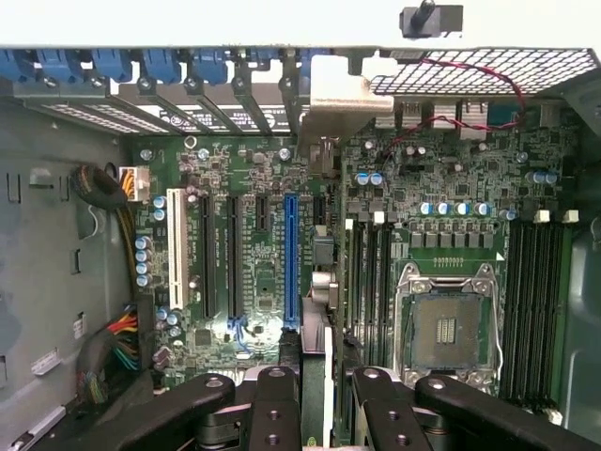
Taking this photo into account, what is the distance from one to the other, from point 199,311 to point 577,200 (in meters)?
0.287

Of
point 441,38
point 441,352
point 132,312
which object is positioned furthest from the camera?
point 441,352

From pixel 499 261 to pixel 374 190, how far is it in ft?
0.351

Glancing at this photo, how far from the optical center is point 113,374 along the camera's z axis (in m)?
0.237

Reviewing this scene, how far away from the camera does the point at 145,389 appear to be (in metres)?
0.249

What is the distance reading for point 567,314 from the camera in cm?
27.4

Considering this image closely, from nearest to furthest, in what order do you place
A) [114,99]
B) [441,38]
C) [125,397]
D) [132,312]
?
[441,38]
[114,99]
[125,397]
[132,312]

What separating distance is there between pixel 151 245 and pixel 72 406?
11.1 cm

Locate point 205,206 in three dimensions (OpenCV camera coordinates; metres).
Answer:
(-0.067, -0.017, 0.262)

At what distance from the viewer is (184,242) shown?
26.7cm

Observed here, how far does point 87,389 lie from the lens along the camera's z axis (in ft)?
0.692

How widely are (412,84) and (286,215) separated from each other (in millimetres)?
117

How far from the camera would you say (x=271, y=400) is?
3.59 inches

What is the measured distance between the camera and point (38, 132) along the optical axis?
0.597 ft

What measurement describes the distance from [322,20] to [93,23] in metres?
0.072

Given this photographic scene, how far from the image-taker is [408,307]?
0.274 m

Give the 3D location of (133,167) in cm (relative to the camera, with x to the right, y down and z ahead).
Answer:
(-11.1, -4.2, 24.6)

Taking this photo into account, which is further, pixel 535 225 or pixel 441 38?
pixel 535 225

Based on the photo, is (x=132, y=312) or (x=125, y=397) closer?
(x=125, y=397)

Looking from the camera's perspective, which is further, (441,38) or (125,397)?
(125,397)

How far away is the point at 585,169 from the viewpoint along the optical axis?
255mm

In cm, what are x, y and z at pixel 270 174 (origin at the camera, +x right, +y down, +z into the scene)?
(-2.1, -4.0, 26.7)

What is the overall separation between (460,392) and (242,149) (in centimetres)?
21.4
